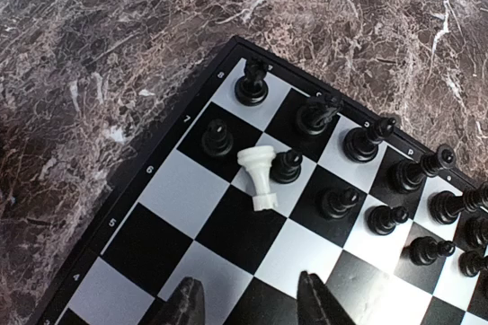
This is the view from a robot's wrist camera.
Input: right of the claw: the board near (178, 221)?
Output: no
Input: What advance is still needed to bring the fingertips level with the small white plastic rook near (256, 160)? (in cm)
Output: 5 cm
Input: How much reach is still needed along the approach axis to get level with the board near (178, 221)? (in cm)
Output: 4 cm
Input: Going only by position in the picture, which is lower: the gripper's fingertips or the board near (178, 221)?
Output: the gripper's fingertips
